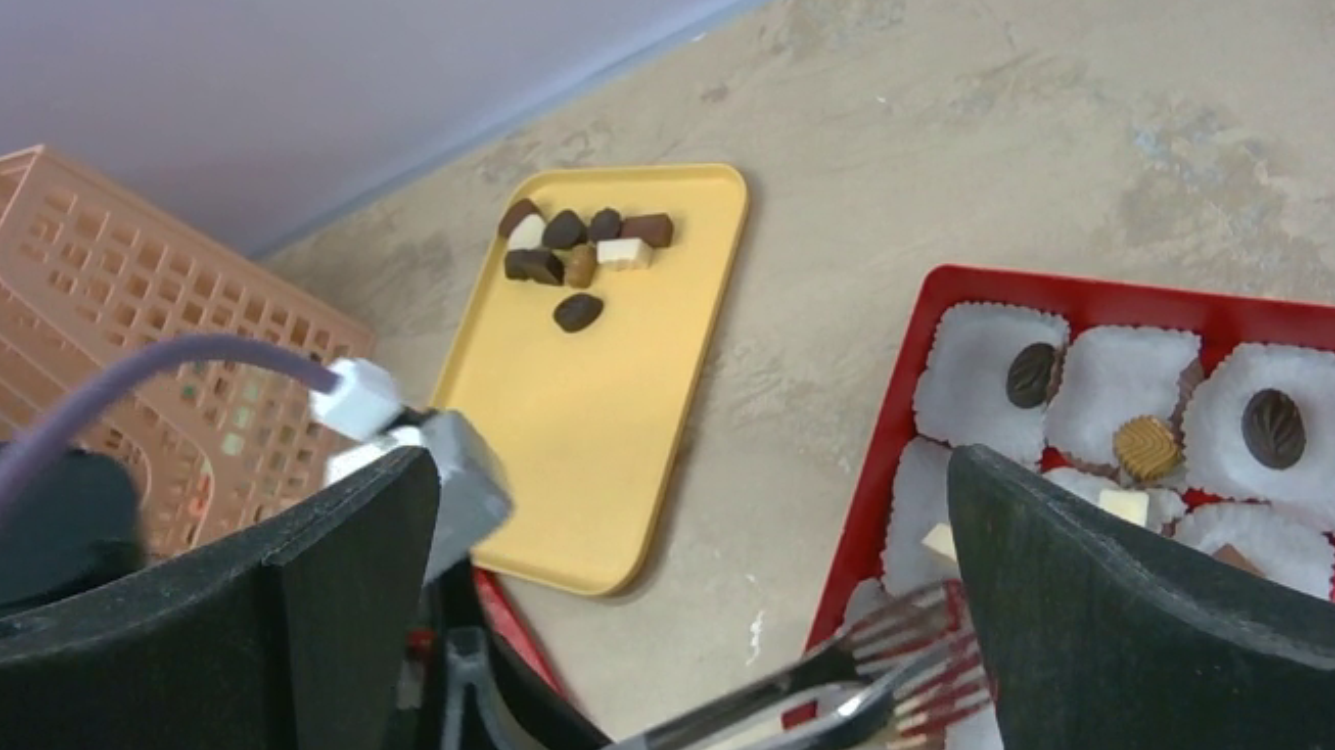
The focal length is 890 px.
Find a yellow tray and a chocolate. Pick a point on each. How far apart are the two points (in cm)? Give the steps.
Yellow tray: pixel (571, 399), depth ≈ 61.8 cm
Chocolate: pixel (1276, 438), depth ≈ 39.7 cm
Difference across the image ≈ 35.0 cm
Depth difference = 61.8 − 39.7 = 22.1 cm
Straight-line distance = √(difference across the image² + depth difference²) = √(35.0² + 22.1²) = 41.4 cm
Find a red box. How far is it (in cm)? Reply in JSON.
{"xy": [1233, 321], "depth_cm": 41.3}
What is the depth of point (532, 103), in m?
0.78
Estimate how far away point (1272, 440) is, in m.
0.40
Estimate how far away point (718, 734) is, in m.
0.33
